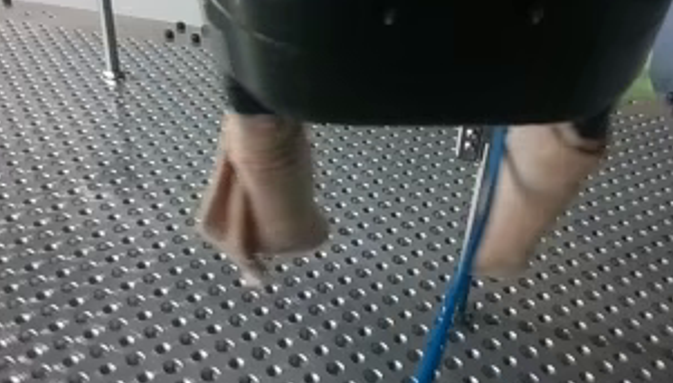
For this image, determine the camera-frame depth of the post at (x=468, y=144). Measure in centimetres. About 33.2 cm from the camera.
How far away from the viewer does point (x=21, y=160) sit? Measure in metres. Estimated at 0.511 m.
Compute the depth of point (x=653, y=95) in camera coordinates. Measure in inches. 27.0 in, roughly.
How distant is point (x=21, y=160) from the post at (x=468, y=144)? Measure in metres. Roughly 0.346 m.
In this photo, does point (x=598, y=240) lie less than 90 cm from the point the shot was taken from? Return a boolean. true
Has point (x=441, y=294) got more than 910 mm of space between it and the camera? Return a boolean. false
